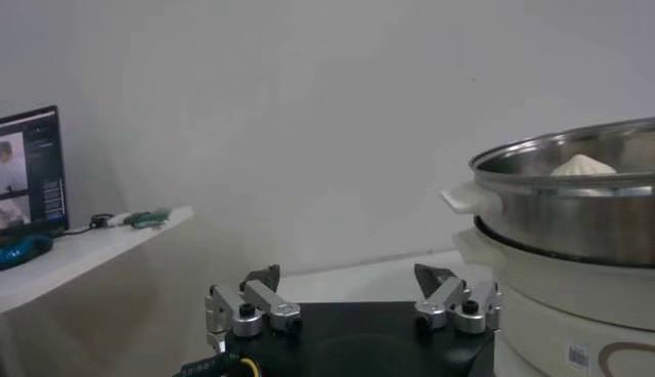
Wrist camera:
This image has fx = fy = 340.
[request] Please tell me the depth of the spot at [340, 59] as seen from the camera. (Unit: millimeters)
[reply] 653 millimeters
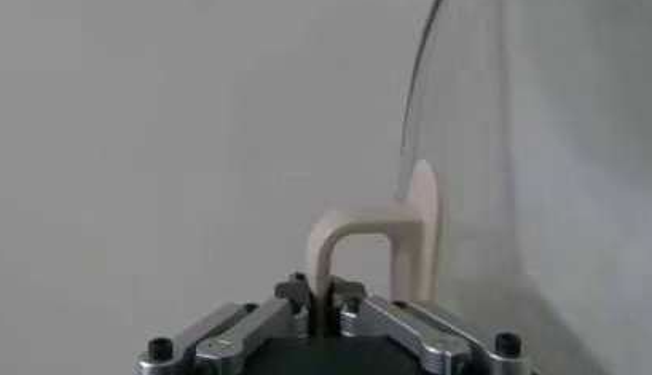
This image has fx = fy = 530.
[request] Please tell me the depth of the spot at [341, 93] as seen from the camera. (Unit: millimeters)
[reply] 474 millimeters
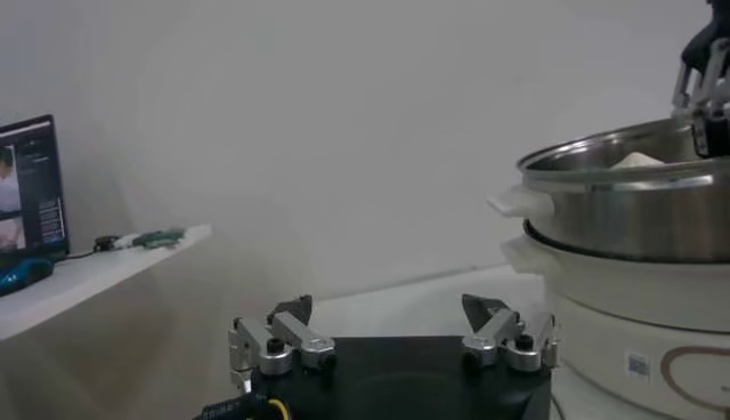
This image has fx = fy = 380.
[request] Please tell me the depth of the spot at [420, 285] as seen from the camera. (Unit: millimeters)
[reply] 703 millimeters
